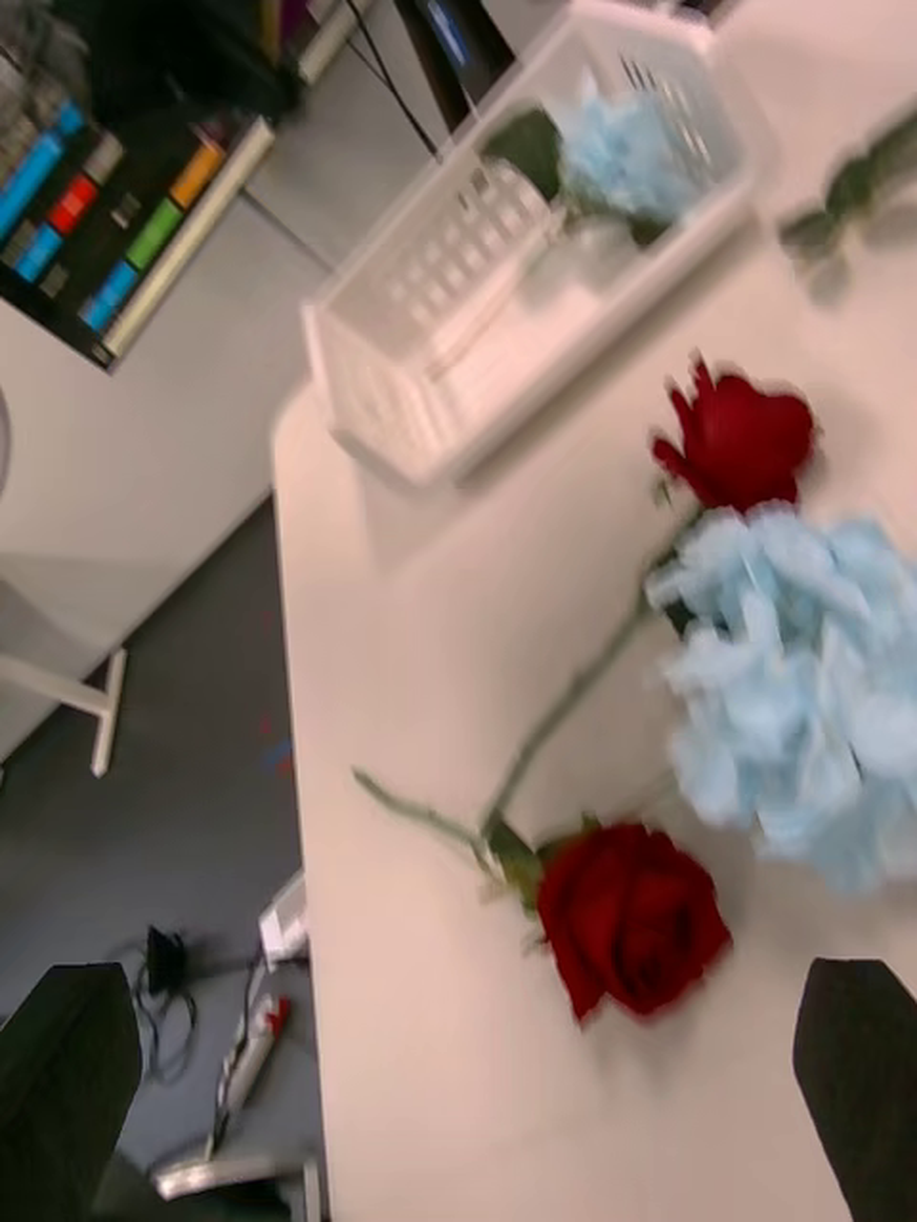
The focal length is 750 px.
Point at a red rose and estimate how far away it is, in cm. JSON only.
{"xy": [639, 919], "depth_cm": 30.7}
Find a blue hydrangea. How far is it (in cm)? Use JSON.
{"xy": [797, 680], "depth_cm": 27.5}
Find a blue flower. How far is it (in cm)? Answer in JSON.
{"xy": [631, 155], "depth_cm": 53.2}
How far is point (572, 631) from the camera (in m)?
0.485
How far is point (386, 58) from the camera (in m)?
1.944
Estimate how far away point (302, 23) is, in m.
1.650
